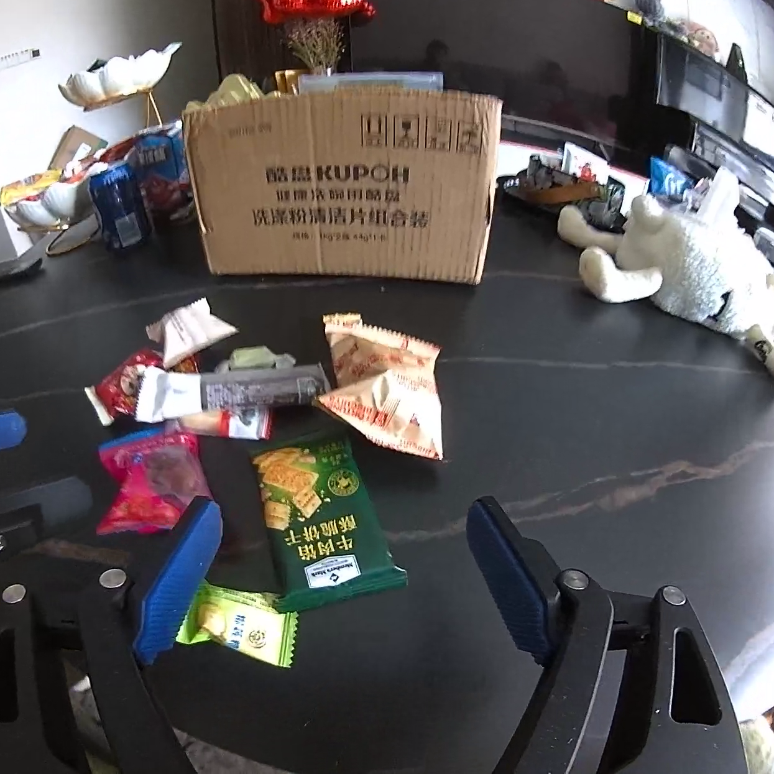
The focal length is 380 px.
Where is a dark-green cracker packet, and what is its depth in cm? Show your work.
Pixel: (326, 536)
Edges: (269, 533), (373, 507)
Apparent span = sqrt((373 - 269)^2 + (533 - 507)^2) = 107 px
Real span: about 4.6 cm
Depth = focal length * real span / apparent span = 380 * 4.6 / 107 = 16.3 cm
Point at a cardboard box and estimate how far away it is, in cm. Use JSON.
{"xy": [377, 183], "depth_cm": 24.0}
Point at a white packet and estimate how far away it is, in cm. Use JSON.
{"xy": [188, 329], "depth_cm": 23.1}
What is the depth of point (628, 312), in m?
0.276
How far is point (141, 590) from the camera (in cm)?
6.7
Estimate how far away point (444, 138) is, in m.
0.208
